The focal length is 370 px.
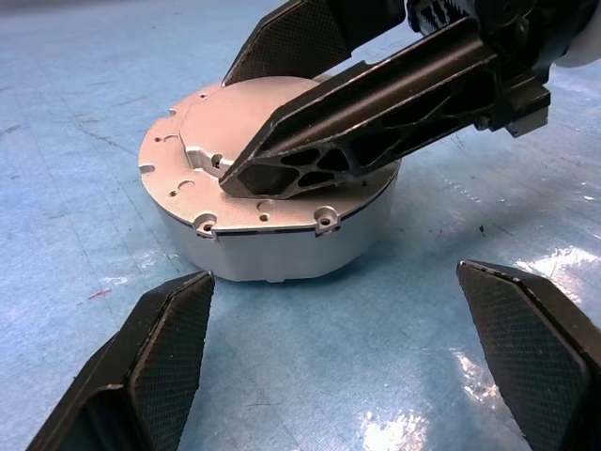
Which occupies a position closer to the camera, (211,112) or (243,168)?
(243,168)

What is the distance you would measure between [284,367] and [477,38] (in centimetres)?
10.0

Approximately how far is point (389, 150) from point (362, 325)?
0.195 feet

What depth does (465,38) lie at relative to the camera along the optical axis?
0.268ft

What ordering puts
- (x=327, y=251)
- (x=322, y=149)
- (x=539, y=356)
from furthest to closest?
(x=327, y=251)
(x=322, y=149)
(x=539, y=356)

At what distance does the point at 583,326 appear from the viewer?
6.5cm

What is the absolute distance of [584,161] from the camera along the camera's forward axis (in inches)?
7.54

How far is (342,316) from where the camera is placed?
12.4 cm

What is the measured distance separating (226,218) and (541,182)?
15.7 cm

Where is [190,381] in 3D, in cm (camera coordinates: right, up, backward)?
(-2.6, -3.6, -8.7)

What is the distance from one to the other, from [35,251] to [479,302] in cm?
15.7

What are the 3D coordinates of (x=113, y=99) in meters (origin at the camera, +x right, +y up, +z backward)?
(-0.121, 0.084, -0.237)

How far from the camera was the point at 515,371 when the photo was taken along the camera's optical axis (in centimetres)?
7.8

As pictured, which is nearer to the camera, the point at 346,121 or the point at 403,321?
the point at 346,121

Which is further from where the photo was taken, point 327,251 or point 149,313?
point 327,251

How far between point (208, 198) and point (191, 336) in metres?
0.043

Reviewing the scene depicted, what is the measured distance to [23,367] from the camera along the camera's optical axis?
0.110 meters

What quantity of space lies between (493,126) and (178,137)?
0.103m

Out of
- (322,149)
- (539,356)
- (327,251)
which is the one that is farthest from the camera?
(327,251)

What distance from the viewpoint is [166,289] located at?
8.4 centimetres

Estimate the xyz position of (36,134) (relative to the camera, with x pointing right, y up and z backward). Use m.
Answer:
(-0.148, 0.053, -0.204)

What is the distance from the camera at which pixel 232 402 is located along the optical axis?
10.4cm

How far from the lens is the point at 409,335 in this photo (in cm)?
11.9
